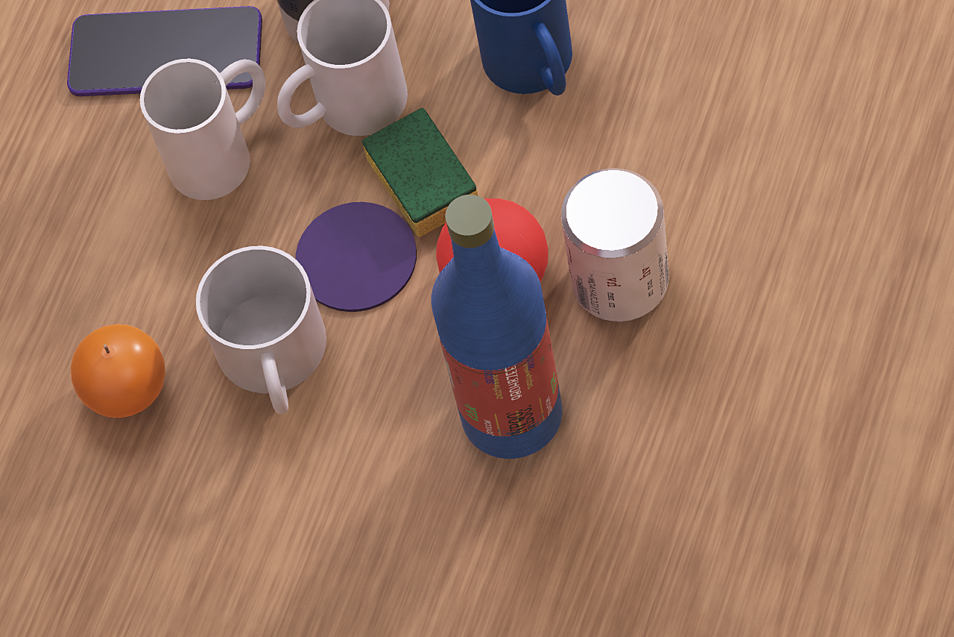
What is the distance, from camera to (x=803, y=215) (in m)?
2.004

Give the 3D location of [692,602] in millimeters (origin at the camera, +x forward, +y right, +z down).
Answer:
(1873, 154, 202)

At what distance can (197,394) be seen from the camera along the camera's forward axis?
1.988 m

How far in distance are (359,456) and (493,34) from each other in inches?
13.38

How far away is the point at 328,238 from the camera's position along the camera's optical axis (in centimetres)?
203.4

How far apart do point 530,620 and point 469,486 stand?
114 mm

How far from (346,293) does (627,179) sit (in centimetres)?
24.6

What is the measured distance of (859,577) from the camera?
1.868 m

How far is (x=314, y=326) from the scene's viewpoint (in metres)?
1.954

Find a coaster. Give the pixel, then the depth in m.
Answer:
[357,256], 2.024 m

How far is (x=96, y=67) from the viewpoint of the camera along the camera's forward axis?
6.964 ft

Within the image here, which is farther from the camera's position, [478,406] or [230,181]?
[230,181]

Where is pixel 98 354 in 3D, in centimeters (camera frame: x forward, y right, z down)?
(194.0, -27.9, 2.7)

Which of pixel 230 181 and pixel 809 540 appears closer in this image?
pixel 809 540

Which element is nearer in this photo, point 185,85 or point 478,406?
point 478,406

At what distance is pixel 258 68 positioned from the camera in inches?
80.04

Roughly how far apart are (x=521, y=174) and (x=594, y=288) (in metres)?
0.152

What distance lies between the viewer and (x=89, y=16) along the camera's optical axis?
7.041 feet
